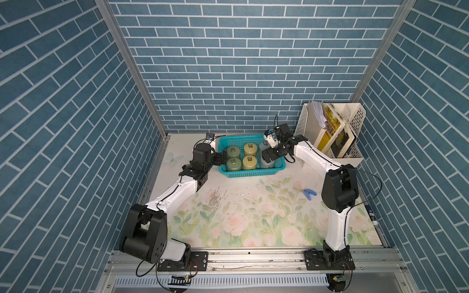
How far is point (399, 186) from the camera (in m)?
0.767
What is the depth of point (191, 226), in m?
0.848
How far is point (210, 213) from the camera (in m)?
0.890
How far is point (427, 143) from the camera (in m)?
0.649
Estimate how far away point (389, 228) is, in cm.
83.2
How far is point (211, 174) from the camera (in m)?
1.031
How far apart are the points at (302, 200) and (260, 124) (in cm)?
55.7
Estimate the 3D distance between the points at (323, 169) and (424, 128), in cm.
44.9
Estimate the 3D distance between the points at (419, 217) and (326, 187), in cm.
46.2
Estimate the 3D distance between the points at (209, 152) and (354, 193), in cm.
50.4
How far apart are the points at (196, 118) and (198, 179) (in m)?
0.660
